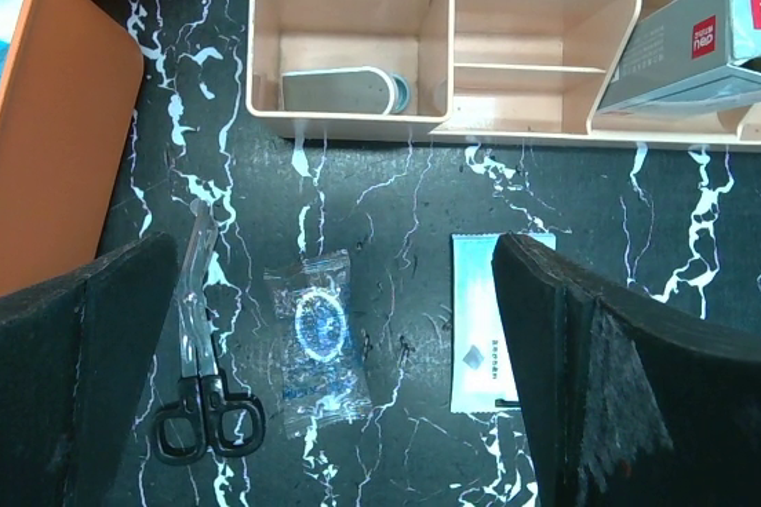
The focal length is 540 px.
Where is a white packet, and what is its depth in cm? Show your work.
Position in the image: (483, 383)
Edge pixels: (484, 234), (484, 411)
Apparent size = 411 - 234 = 177 px
Physical size ≈ 10.1 cm
Distance = focal length × physical size / apparent size = 540 × 10.1 / 177 = 30.8 cm
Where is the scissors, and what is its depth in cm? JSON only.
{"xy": [204, 402], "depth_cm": 30.0}
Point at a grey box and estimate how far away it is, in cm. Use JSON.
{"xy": [723, 48], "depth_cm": 17.9}
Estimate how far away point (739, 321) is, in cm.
31.7
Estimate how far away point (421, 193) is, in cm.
31.1
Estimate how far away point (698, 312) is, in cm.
31.6
